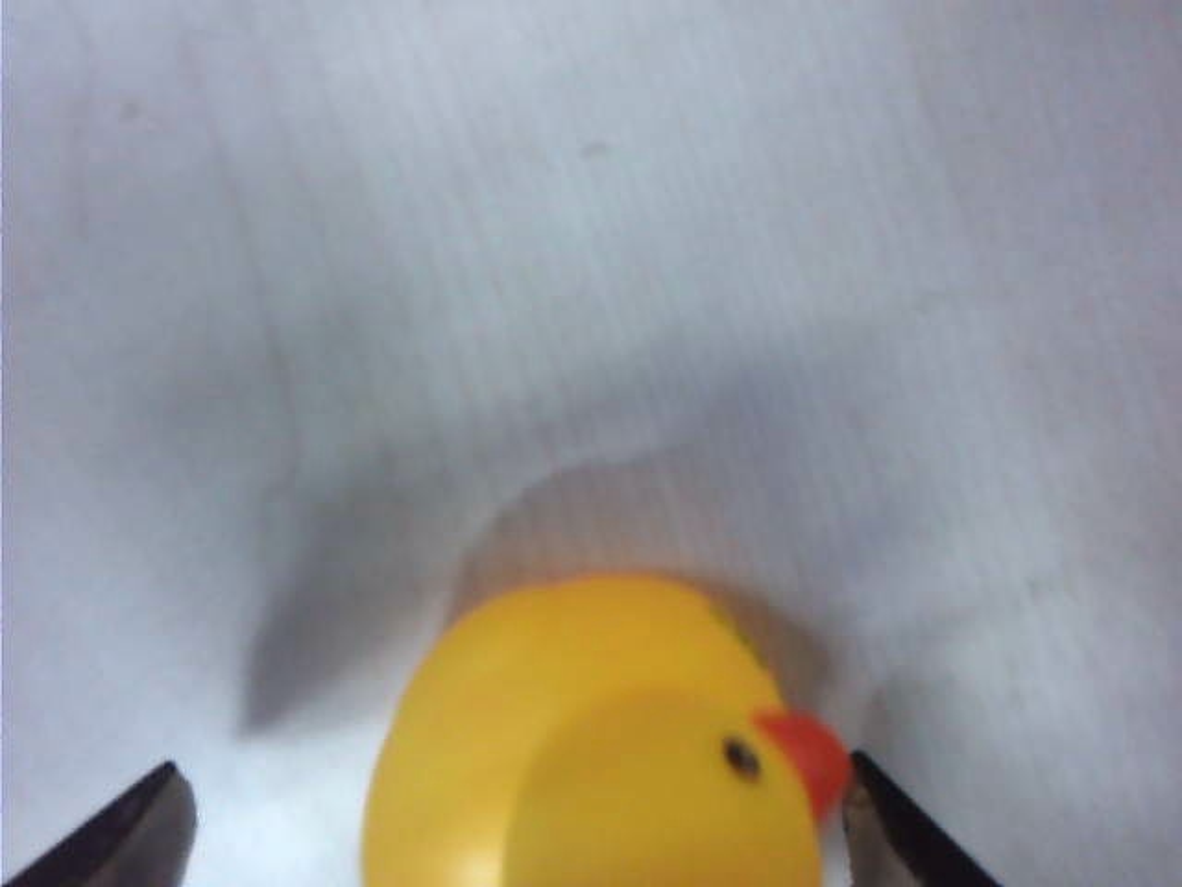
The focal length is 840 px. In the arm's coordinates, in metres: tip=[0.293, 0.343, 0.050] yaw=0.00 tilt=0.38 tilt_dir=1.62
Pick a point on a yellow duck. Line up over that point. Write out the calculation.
Yellow duck: at (593, 734)
Spot straight below the gripper: (523, 767)
Offset right in the image ≈ 0.009 m
Offset up in the image ≈ 0.012 m
Image right, in the arm's axes = (cos(yaw), sin(yaw)) = (cos(0.00), sin(0.00)) = (1.000, 0.000)
Image up, in the arm's axes = (-sin(yaw), cos(yaw)) = (0.000, 1.000)
Move = offset right × image right + offset up × image up = 0.009 × (1.000, 0.000) + 0.012 × (0.000, 1.000) = (0.009, 0.012) m
Goal = tip + move = (0.293, 0.343) + (0.009, 0.012) = (0.302, 0.355) m
Length of the move = √(0.009² + 0.012²) = 0.015 m
Lined up before the move (within 0.02 m)? 0.015 < 0.02, so yes
